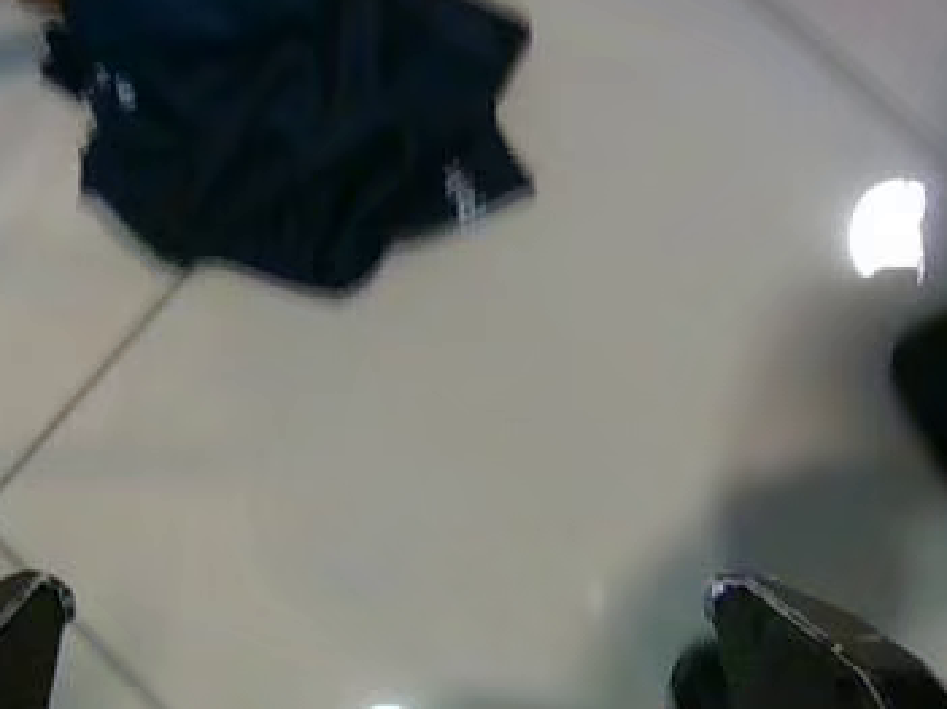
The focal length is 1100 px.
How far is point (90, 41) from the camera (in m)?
0.625
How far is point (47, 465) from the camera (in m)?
0.733
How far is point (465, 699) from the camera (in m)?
0.671
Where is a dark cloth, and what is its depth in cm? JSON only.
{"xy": [292, 101], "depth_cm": 59.4}
